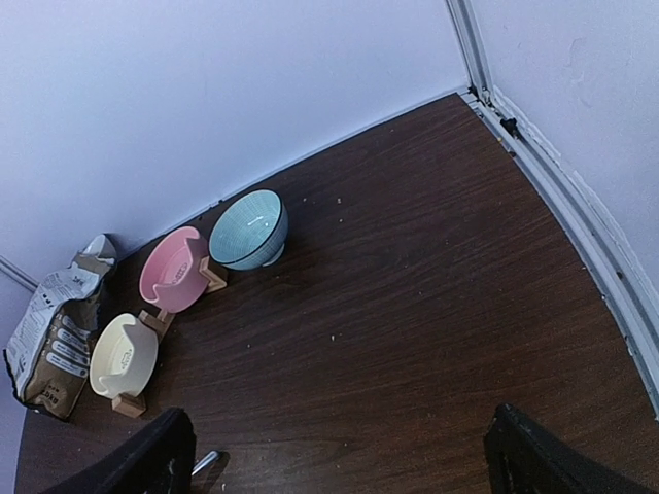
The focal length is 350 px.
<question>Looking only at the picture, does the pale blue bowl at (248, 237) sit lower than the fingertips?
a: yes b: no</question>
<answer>b</answer>
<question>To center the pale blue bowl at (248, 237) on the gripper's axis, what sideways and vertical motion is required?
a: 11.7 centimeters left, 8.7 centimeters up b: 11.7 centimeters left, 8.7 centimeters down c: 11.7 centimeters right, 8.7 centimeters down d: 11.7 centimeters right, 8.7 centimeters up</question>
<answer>b</answer>
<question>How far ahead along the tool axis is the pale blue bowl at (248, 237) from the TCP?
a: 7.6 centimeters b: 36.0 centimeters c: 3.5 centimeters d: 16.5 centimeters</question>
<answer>b</answer>
